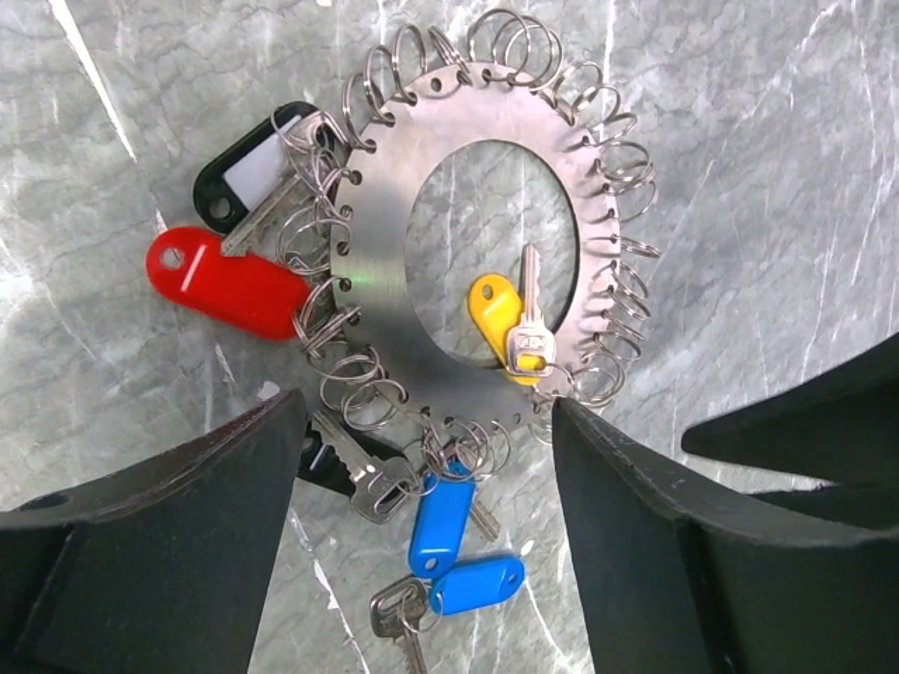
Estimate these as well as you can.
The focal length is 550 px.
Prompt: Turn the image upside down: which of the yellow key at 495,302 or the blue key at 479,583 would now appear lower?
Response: the yellow key

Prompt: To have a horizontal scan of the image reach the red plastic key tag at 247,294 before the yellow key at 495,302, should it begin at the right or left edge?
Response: left

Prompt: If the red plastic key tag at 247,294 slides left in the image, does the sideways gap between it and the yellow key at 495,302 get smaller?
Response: no

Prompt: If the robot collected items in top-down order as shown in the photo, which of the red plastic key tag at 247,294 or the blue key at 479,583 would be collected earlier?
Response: the red plastic key tag

